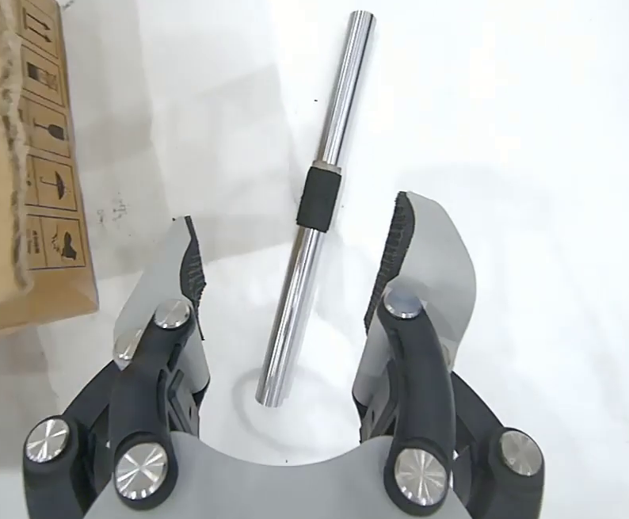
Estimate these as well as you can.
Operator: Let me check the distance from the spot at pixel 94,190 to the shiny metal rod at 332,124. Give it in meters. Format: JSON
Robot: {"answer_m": 0.165}
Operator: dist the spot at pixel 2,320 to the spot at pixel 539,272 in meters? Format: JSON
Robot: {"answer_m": 0.277}
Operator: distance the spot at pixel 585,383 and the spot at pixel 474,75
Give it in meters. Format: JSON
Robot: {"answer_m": 0.168}
